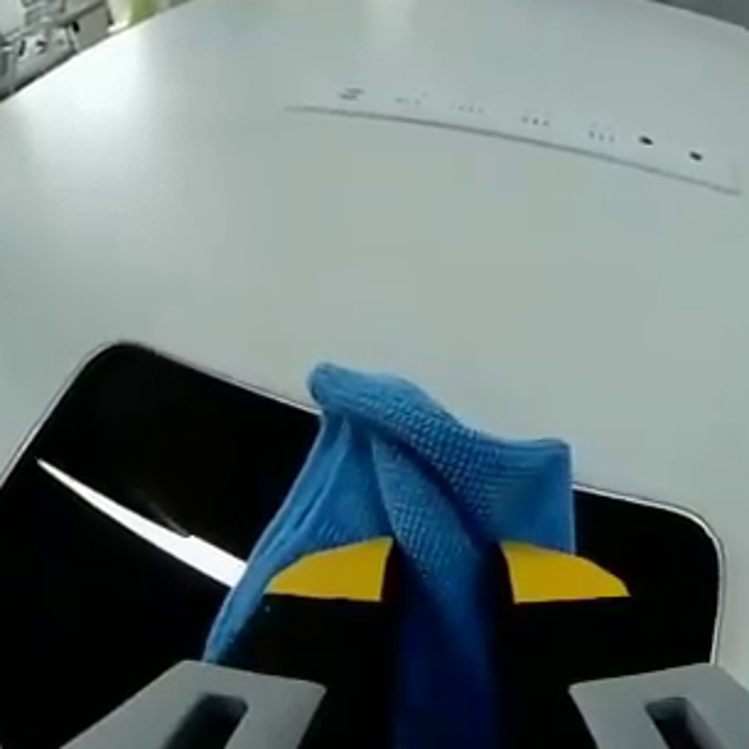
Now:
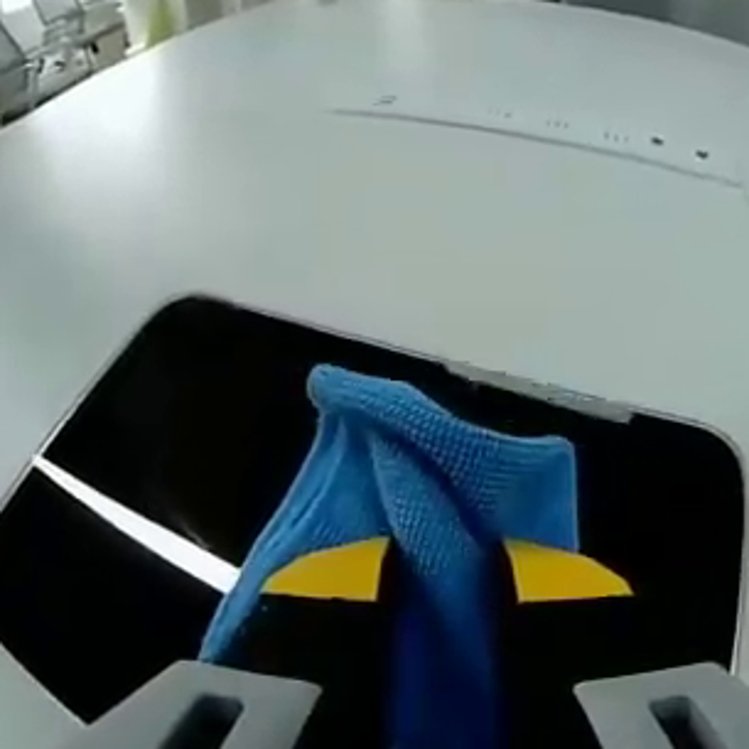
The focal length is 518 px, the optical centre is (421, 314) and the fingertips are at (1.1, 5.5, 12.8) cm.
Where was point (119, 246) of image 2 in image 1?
[88, 254]
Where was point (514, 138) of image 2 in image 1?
[494, 138]
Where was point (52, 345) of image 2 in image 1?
[20, 350]
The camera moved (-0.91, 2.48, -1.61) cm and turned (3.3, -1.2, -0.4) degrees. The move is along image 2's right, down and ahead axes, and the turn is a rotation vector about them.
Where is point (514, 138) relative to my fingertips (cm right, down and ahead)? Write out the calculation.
Same point in image 1: (494, 138)
Lens distortion: small
With the camera's turn undone = (494, 138) rotated by (-3.3, 1.2, 0.4) degrees = (505, 171)
Disparity in y = 171 − 138 = 33 px
Pixels from centre = 171 − 314 = -143 px
Depth = (focal length × move down − pixels from centre × move ahead) ÷ disparity = (518 × 2.48 − (-143) × (-1.61)) ÷ 33 = (1284.64 − 230.23) ÷ 33 = 1054.41 ÷ 33 = 32.0 cm
Right of the camera ≈ 6.0 cm
Down from the camera ≈ -11.5 cm
From the fingertips = (right, down, depth) − fingertips = (6.0, -11.5, 32.0) − (1.1, 5.5, 12.8) = (4.9, -17.0, 19.2) cm
Between the fingers? no
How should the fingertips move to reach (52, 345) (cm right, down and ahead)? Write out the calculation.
Same point in image 1: (20, 350)
Lens distortion: too large to triangulate
Estimated depth ≈ 19.2 cm
Right of the camera ≈ -16.8 cm
Down from the camera ≈ 1.4 cm
From the fingertips = (right, down, depth) − fingertips = (-16.8, 1.4, 19.2) − (1.1, 5.5, 12.8) = (-17.9, -4.1, 6.4) cm
Between the fingers? no
